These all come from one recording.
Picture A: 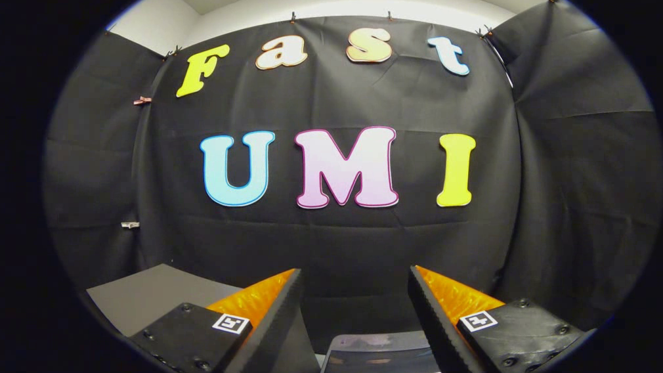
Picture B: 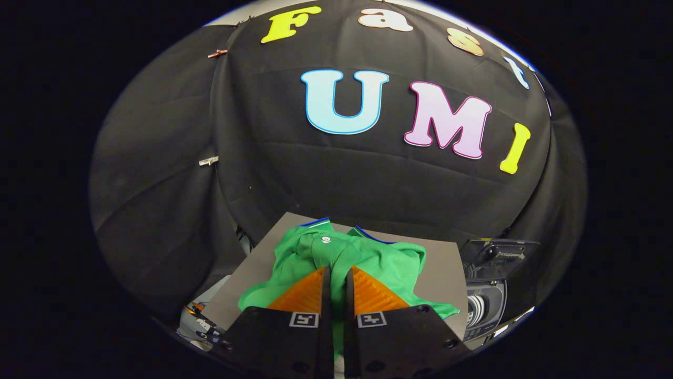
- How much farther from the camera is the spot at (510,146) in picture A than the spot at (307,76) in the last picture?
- 14.2 centimeters
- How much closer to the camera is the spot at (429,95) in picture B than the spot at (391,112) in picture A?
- 22.9 centimeters
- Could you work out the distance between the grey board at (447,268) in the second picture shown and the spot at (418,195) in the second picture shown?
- 52.3 centimeters
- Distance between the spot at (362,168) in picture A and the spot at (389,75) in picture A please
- 43.6 centimeters
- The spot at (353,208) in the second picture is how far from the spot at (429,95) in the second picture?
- 67.1 centimeters
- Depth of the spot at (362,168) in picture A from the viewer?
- 72.4 centimeters
